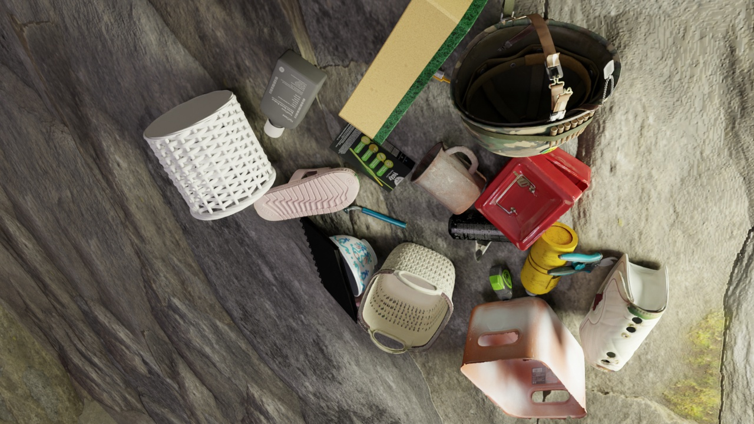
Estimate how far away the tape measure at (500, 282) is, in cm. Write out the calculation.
Edges: (498, 264), (503, 300)
True span across the view ≈ 7.3 cm
Span in pixels = √((503 - 498)² + (300 - 264)²) = 36 px
Focal length ≈ 540 px
Distance from the camera = focal length × true span / span in pixels = 540 × 7.3 / 36 = 109.5 cm
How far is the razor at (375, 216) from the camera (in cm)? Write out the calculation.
Edges: (345, 207), (407, 224)
True span across the view ≈ 13.4 cm
Span in pixels = √((407 - 345)² + (224 - 207)²) = 64 px
Distance from the camera = focal length × true span / span in pixels = 540 × 13.4 / 64 = 113.1 cm
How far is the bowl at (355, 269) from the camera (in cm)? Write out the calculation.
Edges: (333, 235), (358, 296)
True span across the view ≈ 14.6 cm
Span in pixels = √((358 - 333)² + (296 - 235)²) = 66 px
Distance from the camera = focal length × true span / span in pixels = 540 × 14.6 / 66 = 119.5 cm
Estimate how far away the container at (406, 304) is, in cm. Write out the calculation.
Edges: (405, 242), (405, 352)
True span across the view ≈ 23.9 cm
Span in pixels = 352 - 242 = 110 px
Distance from the camera = focal length × true span / span in pixels = 540 × 23.9 / 110 = 117.3 cm
